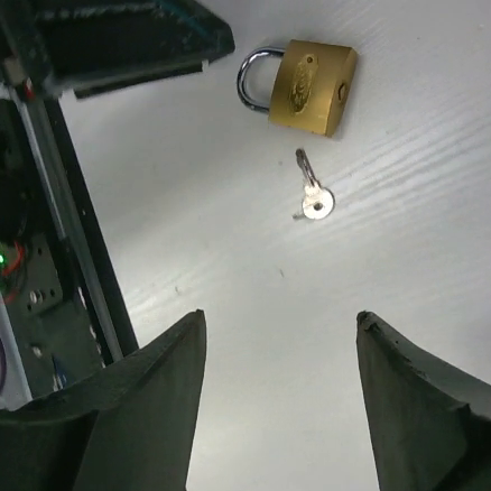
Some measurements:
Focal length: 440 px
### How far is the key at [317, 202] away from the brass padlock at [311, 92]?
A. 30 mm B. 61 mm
B

